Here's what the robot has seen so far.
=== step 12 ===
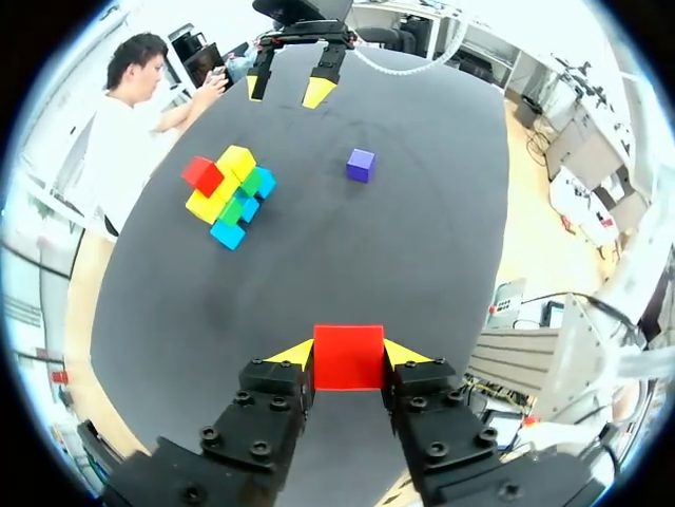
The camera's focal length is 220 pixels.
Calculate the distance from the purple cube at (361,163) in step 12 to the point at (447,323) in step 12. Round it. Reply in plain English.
The point at (447,323) in step 12 lies at a distance from the purple cube at (361,163) in step 12 of about 22 centimeters.
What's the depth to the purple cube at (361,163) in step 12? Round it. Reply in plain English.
Relative to the camera, the purple cube at (361,163) in step 12 sits at a depth of 26 centimeters.
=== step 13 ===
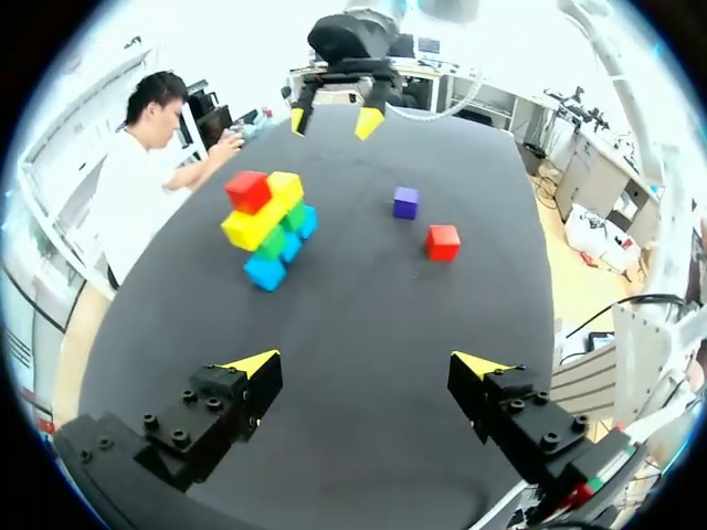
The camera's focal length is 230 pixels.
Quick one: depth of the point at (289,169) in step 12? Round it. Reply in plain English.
The point at (289,169) in step 12 is at a depth of 30 centimeters.
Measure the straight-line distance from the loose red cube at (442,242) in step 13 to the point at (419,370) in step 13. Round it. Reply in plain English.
Measured in 3D, the distance from the loose red cube at (442,242) in step 13 to the point at (419,370) in step 13 is 14 centimeters.
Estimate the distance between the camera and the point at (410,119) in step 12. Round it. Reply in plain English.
The point at (410,119) in step 12 lies at roughly 33 centimeters from the camera.
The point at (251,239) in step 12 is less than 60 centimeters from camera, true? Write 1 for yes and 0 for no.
1
